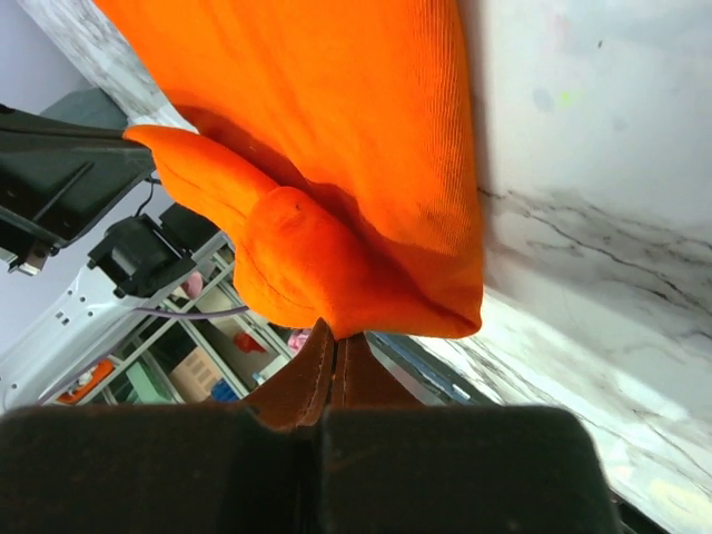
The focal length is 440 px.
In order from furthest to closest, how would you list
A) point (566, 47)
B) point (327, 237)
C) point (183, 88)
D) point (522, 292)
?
1. point (183, 88)
2. point (327, 237)
3. point (522, 292)
4. point (566, 47)

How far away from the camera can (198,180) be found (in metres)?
0.212

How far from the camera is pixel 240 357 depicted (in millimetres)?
2662

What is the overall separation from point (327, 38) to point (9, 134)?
8.17 inches

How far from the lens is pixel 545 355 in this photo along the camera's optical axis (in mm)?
162

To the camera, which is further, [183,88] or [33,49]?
[33,49]

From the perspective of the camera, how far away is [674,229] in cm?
7.8

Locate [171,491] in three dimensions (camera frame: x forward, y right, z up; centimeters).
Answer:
(3.0, -1.3, -1.6)

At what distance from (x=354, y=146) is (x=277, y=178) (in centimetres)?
8.7

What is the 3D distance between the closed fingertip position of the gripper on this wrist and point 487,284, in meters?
0.053

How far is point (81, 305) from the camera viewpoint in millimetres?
486

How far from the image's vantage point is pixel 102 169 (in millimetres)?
237

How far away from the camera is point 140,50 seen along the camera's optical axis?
0.690 ft

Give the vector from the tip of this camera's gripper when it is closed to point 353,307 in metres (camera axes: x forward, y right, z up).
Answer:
(-0.012, 0.004, 0.008)

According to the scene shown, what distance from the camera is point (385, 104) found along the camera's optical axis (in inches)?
3.96

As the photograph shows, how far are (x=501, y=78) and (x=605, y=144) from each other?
0.022 meters

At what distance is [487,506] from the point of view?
0.097ft

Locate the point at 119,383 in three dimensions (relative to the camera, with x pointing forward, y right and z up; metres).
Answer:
(2.610, -1.444, -0.687)

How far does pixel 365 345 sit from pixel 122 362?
286.2 cm

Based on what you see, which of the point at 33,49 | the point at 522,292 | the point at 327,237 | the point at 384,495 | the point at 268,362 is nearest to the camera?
the point at 384,495

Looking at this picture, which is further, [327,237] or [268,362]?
[268,362]

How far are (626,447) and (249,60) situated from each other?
7.87 inches

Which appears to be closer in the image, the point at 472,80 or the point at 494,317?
the point at 472,80

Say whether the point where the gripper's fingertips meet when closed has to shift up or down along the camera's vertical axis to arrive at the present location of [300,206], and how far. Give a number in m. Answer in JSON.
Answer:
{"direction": "up", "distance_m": 0.044}

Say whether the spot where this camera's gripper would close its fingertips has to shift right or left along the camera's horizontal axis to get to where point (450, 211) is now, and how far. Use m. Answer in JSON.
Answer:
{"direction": "right", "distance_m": 0.030}

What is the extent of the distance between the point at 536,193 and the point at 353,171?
57mm

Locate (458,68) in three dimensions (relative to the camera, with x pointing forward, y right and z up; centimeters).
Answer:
(8.3, 1.9, 3.8)
